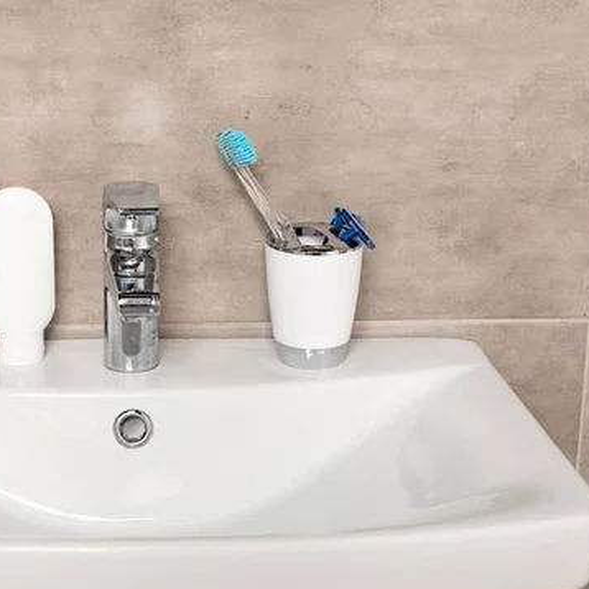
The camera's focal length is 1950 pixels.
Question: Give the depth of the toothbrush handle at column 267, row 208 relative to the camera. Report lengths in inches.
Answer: about 62.2 in

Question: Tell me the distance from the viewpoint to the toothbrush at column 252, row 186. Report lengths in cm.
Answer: about 158.7 cm

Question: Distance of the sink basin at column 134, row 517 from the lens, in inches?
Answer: about 61.0 in

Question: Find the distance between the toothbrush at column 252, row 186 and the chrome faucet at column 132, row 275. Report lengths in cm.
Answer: about 12.9 cm

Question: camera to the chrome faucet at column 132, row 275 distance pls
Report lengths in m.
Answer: about 1.546 m

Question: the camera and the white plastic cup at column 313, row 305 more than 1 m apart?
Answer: yep

